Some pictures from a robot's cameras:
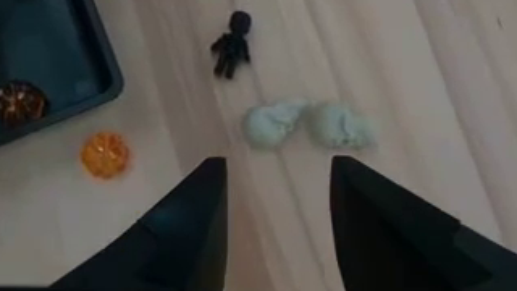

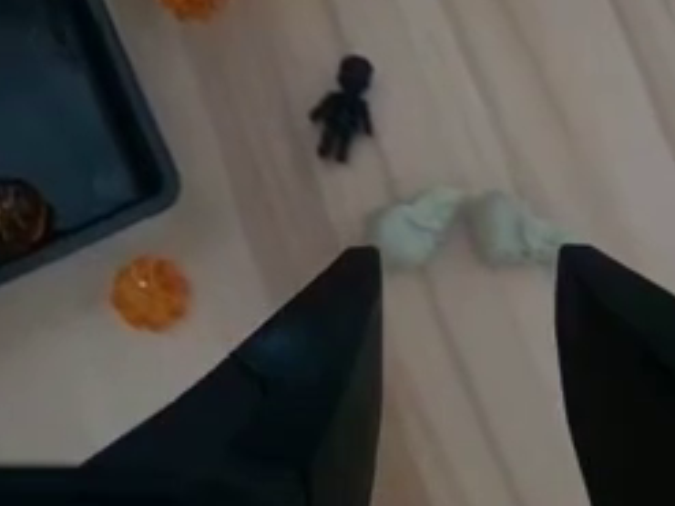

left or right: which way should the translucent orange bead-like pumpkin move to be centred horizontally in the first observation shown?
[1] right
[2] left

1

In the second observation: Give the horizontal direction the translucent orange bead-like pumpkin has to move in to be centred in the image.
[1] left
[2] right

2

